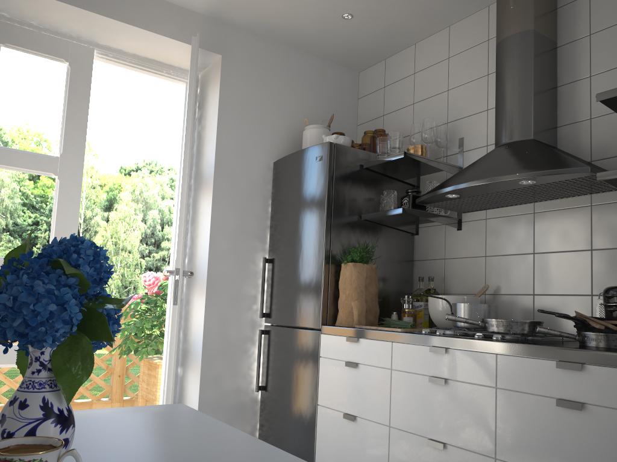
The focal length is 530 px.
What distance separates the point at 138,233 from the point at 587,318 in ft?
36.0

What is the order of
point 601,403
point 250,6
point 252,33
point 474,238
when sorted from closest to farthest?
point 601,403 < point 474,238 < point 250,6 < point 252,33

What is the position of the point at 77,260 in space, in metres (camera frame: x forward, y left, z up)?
(0.80, 0.35, -0.01)

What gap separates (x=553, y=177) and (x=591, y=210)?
1.28 feet

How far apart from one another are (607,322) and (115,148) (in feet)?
37.8

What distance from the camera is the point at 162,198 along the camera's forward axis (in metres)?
12.0

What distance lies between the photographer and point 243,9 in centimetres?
300

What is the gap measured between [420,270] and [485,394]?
1.26 meters

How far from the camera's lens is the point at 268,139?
328 cm

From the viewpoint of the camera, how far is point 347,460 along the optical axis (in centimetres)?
244

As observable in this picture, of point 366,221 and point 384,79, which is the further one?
point 384,79

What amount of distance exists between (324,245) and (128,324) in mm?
2368

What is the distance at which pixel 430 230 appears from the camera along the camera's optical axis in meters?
3.04

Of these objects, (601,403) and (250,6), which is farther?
(250,6)

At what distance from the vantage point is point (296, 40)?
3326 millimetres

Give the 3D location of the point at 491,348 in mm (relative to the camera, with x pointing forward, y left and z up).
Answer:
(1872, -641, -340)

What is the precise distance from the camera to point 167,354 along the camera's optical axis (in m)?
3.20

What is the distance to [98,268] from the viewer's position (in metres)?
0.83

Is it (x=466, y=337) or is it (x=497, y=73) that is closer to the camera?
(x=466, y=337)

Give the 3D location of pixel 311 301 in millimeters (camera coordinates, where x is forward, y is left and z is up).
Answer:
(2777, -17, -260)

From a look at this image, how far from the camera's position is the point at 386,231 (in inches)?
118

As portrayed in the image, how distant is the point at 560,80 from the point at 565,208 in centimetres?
60

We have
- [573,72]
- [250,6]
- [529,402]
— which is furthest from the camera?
[250,6]
